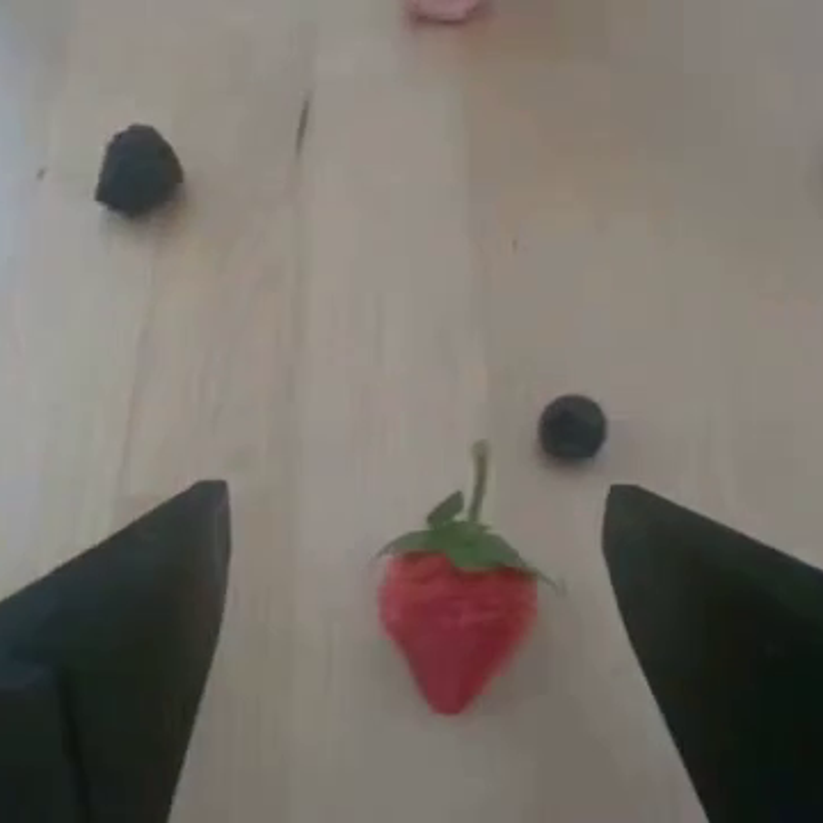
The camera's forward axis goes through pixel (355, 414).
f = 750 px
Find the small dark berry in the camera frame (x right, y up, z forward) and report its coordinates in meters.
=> (0.048, -0.003, 0.165)
